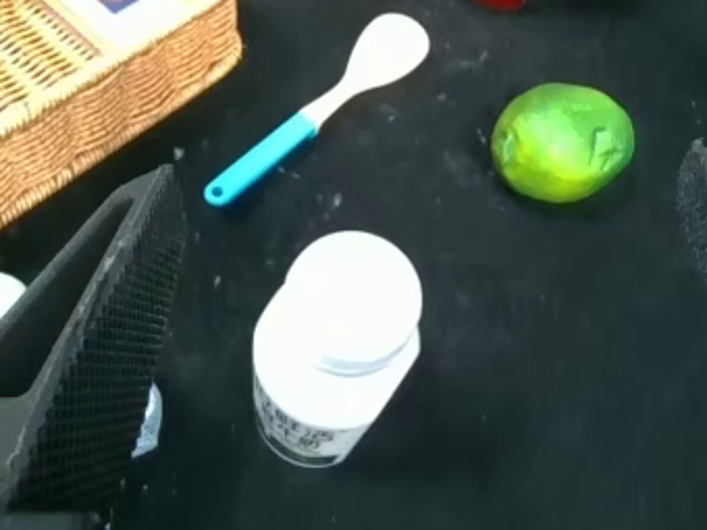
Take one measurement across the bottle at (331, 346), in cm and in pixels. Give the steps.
Real size ~ 5.0 cm
Edges: (266, 306), (396, 387)
Size in the image = sqrt((396 - 266)**2 + (387 - 306)**2) = 153 px
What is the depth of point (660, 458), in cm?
33.2
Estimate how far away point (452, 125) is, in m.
0.411
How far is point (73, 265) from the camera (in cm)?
9.1
